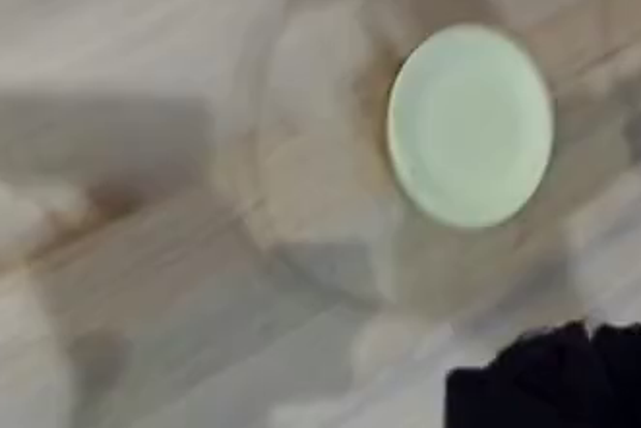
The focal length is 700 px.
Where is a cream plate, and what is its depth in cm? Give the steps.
Location: (471, 126)
Edges: (470, 24), (470, 229)
Size in the image = 229 - 24 = 205 px
Physical size ≈ 12.0 cm
Distance from the camera = focal length × physical size / size in the image = 700 × 12.0 / 205 = 41.0 cm
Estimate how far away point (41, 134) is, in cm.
32.1
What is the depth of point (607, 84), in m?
0.475
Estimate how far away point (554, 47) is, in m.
0.451
